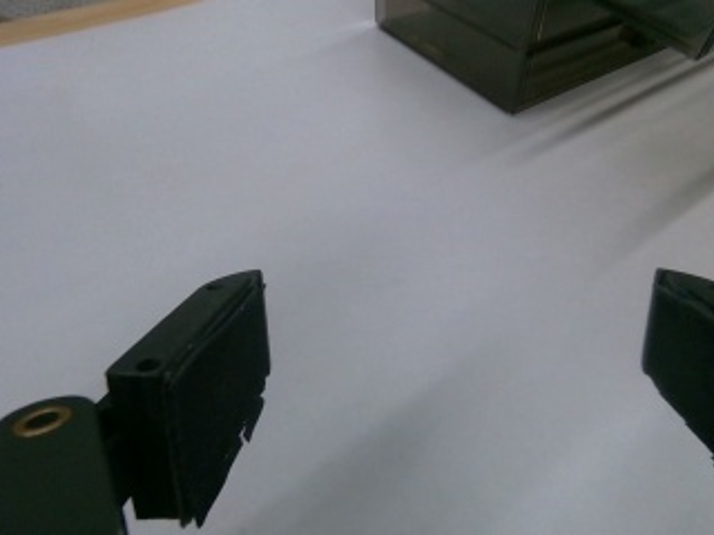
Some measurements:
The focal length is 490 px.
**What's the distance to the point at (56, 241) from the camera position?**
21.3 centimeters

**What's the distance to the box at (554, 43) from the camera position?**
23.6 centimeters

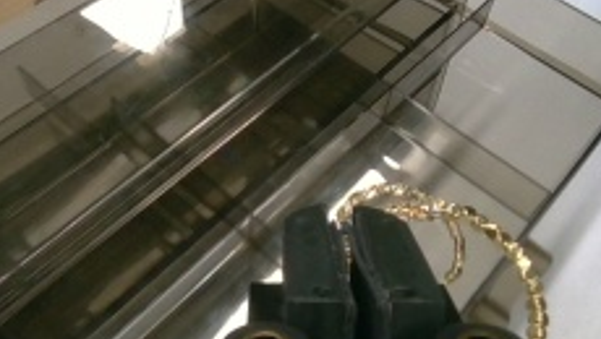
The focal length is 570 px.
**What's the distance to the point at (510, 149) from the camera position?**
30.4 centimeters

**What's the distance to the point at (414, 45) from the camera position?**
24.3 centimeters

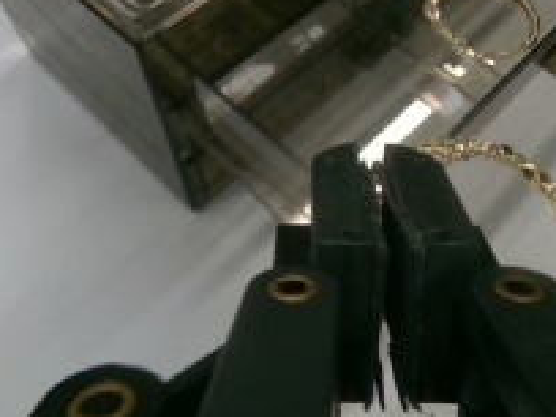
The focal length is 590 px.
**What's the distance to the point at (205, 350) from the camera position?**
23.3 centimeters

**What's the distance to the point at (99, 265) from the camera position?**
25.1 centimeters

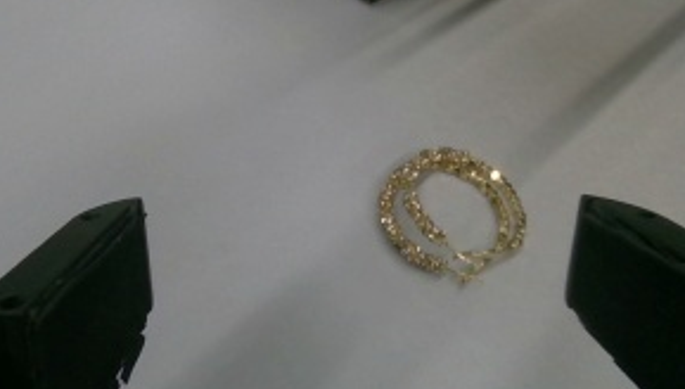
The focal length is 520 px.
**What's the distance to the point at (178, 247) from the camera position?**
15.8 centimeters

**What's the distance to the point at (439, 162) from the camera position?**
18.7 centimeters

